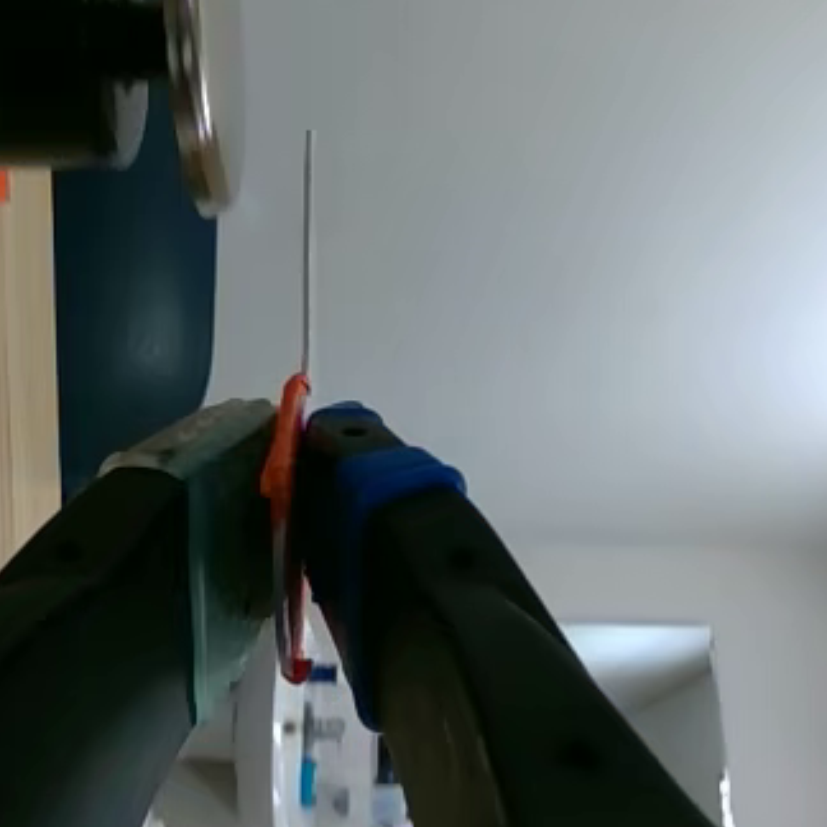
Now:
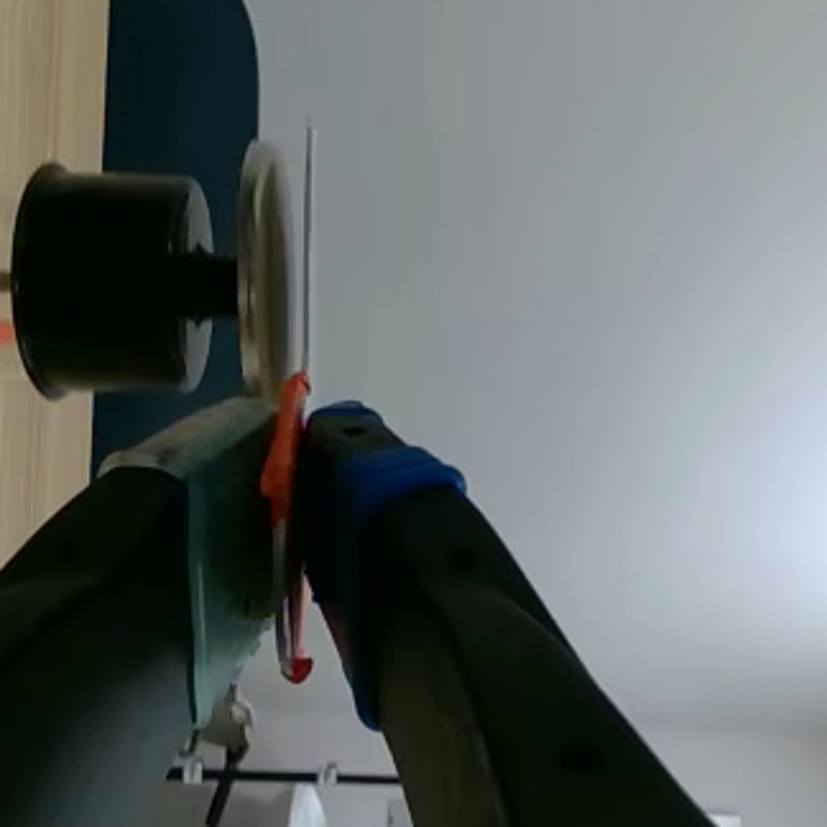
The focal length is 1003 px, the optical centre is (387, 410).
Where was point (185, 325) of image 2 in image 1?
[112, 90]
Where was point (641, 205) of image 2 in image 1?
[633, 10]
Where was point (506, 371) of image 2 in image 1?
[489, 190]
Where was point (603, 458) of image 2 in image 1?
[587, 280]
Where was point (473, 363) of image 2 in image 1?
[455, 182]
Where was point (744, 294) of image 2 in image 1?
[736, 107]
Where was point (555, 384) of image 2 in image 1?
[539, 203]
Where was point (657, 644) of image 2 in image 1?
[635, 465]
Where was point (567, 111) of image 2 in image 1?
out of view
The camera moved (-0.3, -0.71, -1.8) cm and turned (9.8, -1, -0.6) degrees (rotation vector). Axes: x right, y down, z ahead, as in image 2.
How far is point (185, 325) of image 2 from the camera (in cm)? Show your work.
Same point in image 1: (112, 90)
Lens distortion: small
Without the rotation = (112, 90) rotated by (-9.8, 1, 0.6) degrees = (143, 269)
Disparity in y = 269 − 325 = -56 px
Pixels from centre = 269 − 410 = -141 px
Depth = (focal length × move down − pixels from centre × move ahead) ÷ disparity = (1003 × (-0.71) − (-141) × (-1.8)) ÷ (-56) = (-712.13 − 253.8) ÷ (-56) = -965.93 ÷ (-56) = 17.2 cm
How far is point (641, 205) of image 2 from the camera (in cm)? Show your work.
Same point in image 1: (633, 10)
Lens distortion: small
Without the rotation = (633, 10) rotated by (-9.8, 1, 0.6) degrees = (642, 199)
Disparity in y = 199 − 205 = -6 px, too small to triangulate
Depth ≈ 129.6 cm
